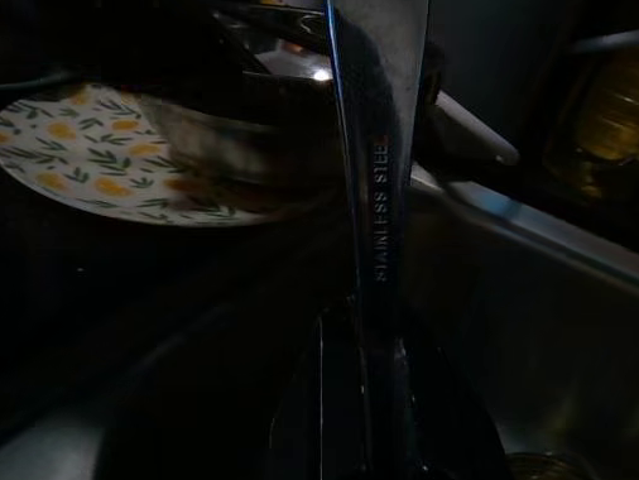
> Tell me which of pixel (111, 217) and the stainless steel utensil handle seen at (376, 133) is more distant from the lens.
pixel (111, 217)
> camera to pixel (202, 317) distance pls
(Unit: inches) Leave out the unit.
9.1
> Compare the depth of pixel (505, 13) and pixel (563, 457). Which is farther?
pixel (563, 457)
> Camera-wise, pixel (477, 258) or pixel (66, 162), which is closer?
pixel (66, 162)
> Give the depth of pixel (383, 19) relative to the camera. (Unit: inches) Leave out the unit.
3.4
